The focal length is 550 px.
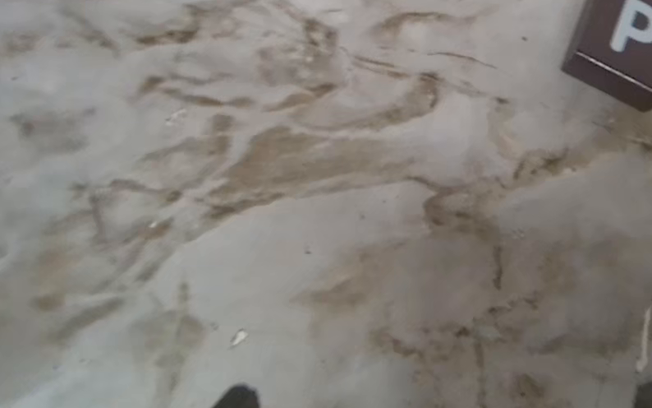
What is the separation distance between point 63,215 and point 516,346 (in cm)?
12.5

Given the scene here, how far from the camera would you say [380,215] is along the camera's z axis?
0.159 m

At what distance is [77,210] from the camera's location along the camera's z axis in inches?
6.58

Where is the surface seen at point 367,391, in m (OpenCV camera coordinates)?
(0.013, 0.044, 0.155)

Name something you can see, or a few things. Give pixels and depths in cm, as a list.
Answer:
- tabletop [269, 164]: 16.4 cm

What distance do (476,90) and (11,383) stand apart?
0.138 metres

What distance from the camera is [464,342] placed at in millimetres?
154

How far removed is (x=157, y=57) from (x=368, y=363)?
0.099 meters

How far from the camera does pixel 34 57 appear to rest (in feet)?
0.567

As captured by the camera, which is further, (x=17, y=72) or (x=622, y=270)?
(x=17, y=72)

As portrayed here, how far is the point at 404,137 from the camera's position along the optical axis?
16.1 centimetres

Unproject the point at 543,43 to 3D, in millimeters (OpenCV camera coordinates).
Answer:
(68, -46, 160)

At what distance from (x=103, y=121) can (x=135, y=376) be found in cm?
6.3

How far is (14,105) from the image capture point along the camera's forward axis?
172 millimetres

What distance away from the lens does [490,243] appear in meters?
0.156

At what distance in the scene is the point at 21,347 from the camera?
16.5 cm
